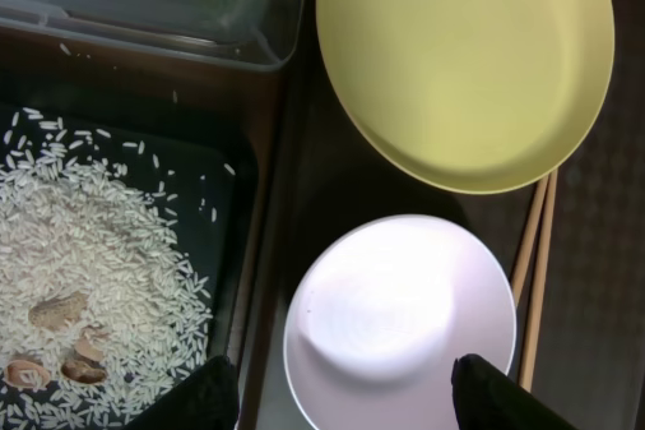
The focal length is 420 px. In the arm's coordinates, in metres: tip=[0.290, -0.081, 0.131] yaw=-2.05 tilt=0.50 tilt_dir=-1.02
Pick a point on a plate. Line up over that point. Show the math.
Plate: at (403, 304)
Spot straight below the gripper: (272, 283)
Error right in the image ~ 0.076 m
Error up in the image ~ -0.014 m
Image right, in the arm's axes = (cos(yaw), sin(yaw)) = (cos(-2.05), sin(-2.05)) = (-0.461, -0.887)
Image up, in the arm's axes = (-sin(yaw), cos(yaw)) = (0.887, -0.461)
Move = error right * image right + error up * image up = 0.076 * (-0.461, -0.887) + (-0.014) * (0.887, -0.461) = (-0.047, -0.061) m
New position = tip + move = (0.290, -0.081) + (-0.047, -0.061) = (0.243, -0.142) m
Distance to move = sqrt((-0.047)**2 + (-0.061)**2) = 0.077 m
Lined up already (within 0.02 m)? 0.077 >= 0.02, so no
